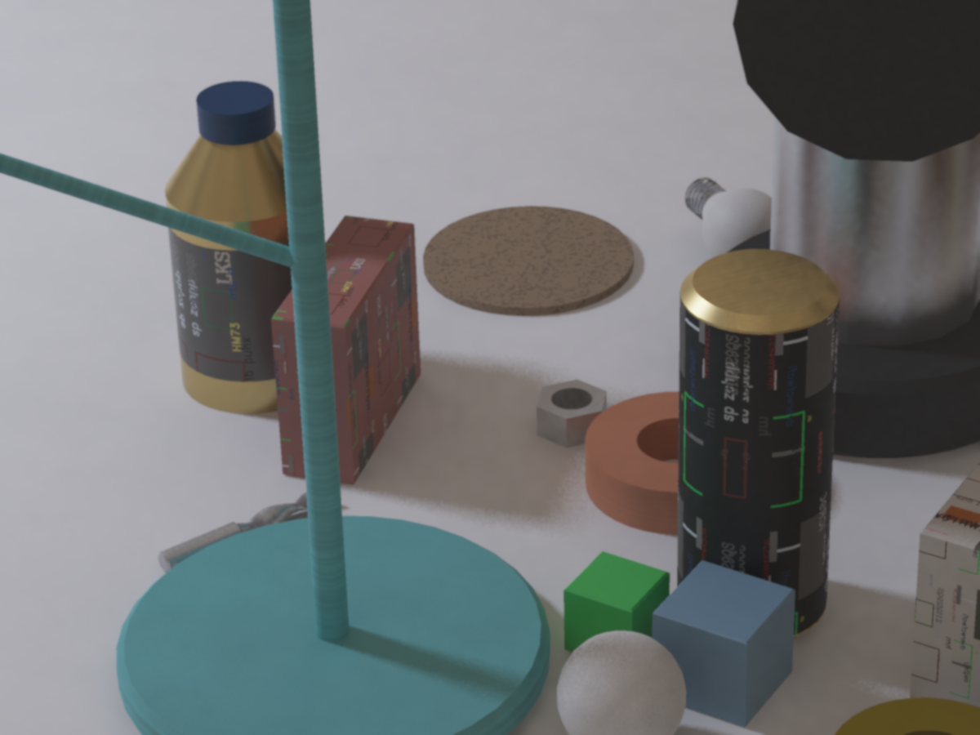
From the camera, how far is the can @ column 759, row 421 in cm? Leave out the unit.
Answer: 97.2
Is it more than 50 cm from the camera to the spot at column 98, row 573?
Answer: Yep.
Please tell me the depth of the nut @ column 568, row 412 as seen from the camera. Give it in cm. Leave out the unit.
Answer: 113.5
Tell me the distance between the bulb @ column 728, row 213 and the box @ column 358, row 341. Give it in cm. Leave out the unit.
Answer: 20.8
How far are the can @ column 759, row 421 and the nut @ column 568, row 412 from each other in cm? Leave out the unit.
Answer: 17.3
